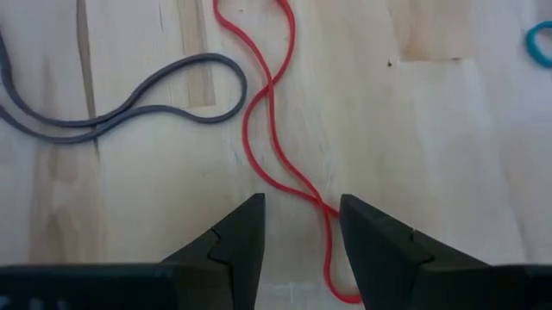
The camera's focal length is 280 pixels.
**How far off is the point at [442, 40] from whoever took this picture?
A. 0.263 m B. 0.128 m**
B

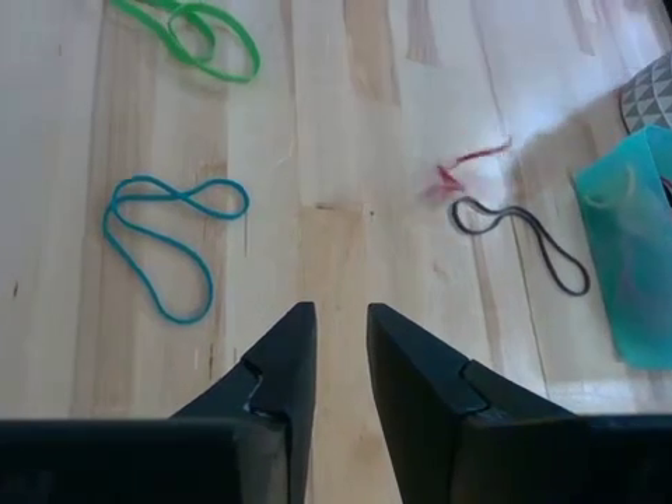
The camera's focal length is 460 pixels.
**How far off is the point at [142, 167] from whoever took this picture?
A. 0.153 m B. 0.244 m**
B

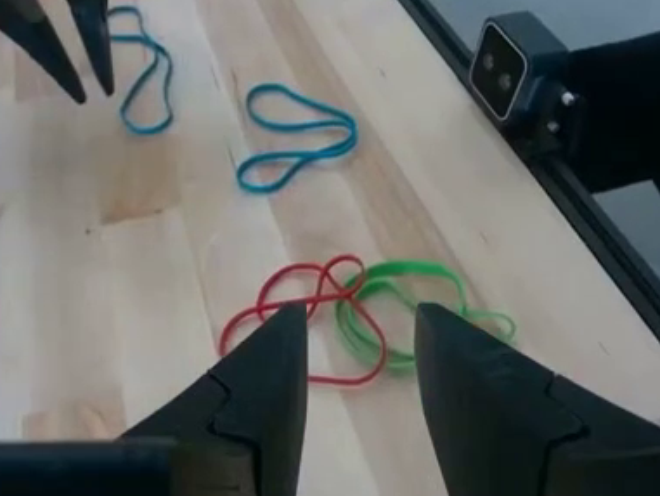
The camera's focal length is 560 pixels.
**How far off is the point at [4, 339] from whoever took this picture?
A. 0.258 m B. 0.460 m**
A

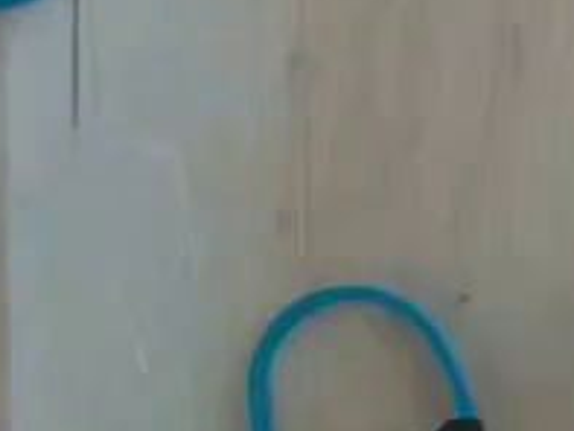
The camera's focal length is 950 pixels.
**How far off is the point at [359, 336] from whoever took this picture?
A. 0.061 m B. 0.278 m C. 0.131 m**
C

